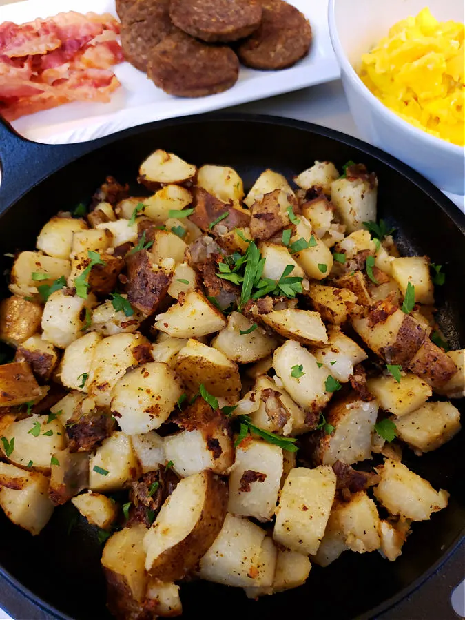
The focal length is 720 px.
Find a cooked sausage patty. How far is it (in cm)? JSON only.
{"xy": [191, 67], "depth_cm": 47.4}
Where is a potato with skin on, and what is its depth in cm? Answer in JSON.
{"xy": [186, 526], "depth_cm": 29.6}
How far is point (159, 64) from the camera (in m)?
0.48
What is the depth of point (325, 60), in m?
0.48
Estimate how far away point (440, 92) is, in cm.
42.1
